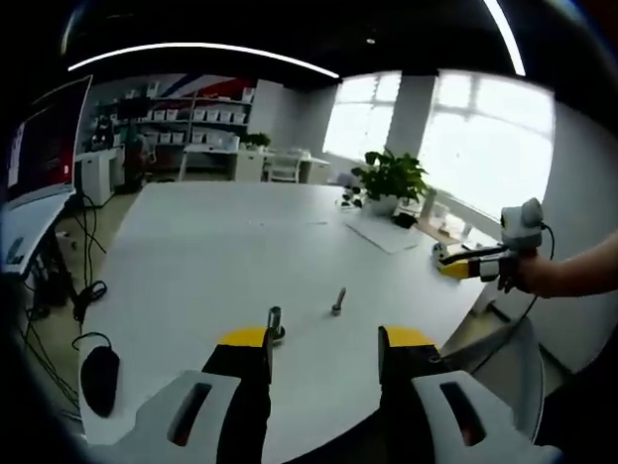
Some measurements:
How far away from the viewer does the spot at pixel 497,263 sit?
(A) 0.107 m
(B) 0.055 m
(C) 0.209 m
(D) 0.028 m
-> (C) 0.209 m
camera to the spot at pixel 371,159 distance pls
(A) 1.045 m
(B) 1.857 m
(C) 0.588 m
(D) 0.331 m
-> (A) 1.045 m
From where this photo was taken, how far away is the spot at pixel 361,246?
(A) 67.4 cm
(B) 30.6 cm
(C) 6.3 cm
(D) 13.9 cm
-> (A) 67.4 cm
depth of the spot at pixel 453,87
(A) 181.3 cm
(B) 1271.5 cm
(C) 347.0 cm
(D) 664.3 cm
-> (A) 181.3 cm
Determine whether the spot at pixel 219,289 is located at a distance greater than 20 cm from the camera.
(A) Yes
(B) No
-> (A) Yes
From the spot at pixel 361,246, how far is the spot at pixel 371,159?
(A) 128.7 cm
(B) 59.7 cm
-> (B) 59.7 cm
